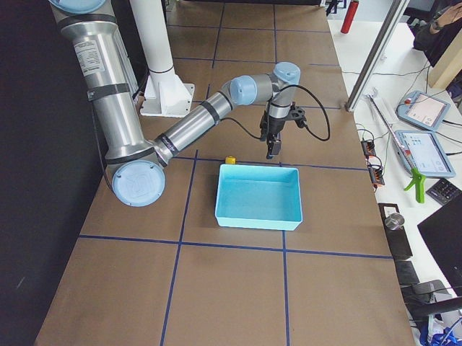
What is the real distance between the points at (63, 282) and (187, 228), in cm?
46.5
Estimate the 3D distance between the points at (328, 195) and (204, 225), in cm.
54.0
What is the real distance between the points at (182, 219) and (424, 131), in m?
1.392
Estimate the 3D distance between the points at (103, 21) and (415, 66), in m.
2.064
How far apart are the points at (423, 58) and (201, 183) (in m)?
1.897
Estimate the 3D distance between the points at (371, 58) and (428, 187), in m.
0.671
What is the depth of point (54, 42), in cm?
91.8
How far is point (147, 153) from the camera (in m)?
0.625
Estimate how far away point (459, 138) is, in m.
1.470
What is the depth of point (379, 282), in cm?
94.0
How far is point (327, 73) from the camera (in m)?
1.638
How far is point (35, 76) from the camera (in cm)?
84.3
